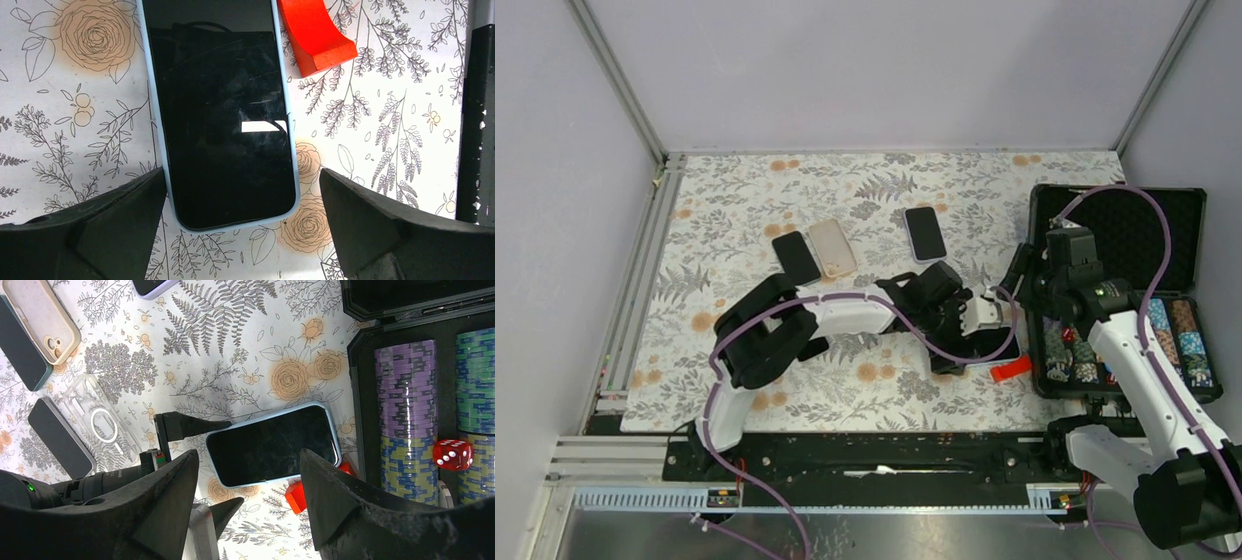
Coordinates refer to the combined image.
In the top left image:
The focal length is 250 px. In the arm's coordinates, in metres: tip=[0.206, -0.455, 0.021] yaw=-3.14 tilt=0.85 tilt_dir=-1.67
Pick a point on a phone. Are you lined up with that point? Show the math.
Phone: pixel (224, 116)
Going straight down, the gripper lands at: (244, 173)
Error right in the image: about -0.012 m
Error up in the image: about 0.033 m
Image right, in the arm's axes = (cos(yaw), sin(yaw)) = (cos(-3.14), sin(-3.14)) = (-1.000, -0.002)
Image up, in the arm's axes = (-sin(yaw), cos(yaw)) = (0.002, -1.000)
Move = error right * image right + error up * image up = -0.012 * (-1.000, -0.002) + 0.033 * (0.002, -1.000) = (0.012, -0.033) m
Goal = tip + move = (0.206, -0.455) + (0.012, -0.033) = (0.218, -0.488) m
Distance to move = sqrt(0.012^2 + (-0.033)^2) = 0.035 m
Lined up (within 0.02 m)? 0.035 >= 0.02, so no
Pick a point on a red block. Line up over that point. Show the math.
Red block: pixel (312, 35)
Going straight down, the gripper lands at: (244, 173)
Error right in the image: about 0.038 m
Error up in the image: about 0.080 m
Image right, in the arm's axes = (cos(yaw), sin(yaw)) = (cos(-3.14), sin(-3.14)) = (-1.000, -0.002)
Image up, in the arm's axes = (-sin(yaw), cos(yaw)) = (0.002, -1.000)
Move = error right * image right + error up * image up = 0.038 * (-1.000, -0.002) + 0.080 * (0.002, -1.000) = (-0.038, -0.080) m
Goal = tip + move = (0.206, -0.455) + (-0.038, -0.080) = (0.168, -0.535) m
Distance to move = sqrt((-0.038)^2 + (-0.080)^2) = 0.089 m
Lined up before moving (within 0.02 m)? 0.089 >= 0.02, so no
